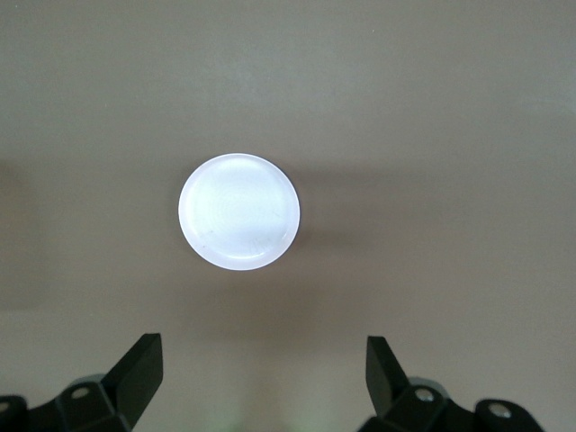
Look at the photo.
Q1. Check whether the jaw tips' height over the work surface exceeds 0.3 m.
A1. yes

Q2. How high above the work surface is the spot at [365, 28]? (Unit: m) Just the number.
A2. 0.000

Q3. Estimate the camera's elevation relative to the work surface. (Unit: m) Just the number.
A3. 0.534

